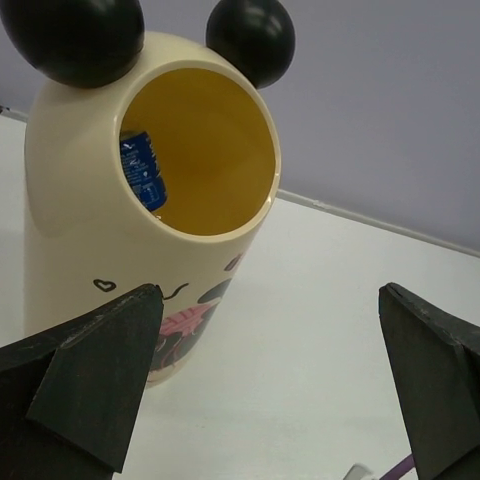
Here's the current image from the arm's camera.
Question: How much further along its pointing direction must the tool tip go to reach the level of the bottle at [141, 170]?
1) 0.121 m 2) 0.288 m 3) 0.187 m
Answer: 3)

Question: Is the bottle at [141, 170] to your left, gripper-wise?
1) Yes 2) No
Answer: 1)

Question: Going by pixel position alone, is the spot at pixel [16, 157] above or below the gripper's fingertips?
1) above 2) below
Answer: 1)

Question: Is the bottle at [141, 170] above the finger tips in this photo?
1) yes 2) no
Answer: 1)

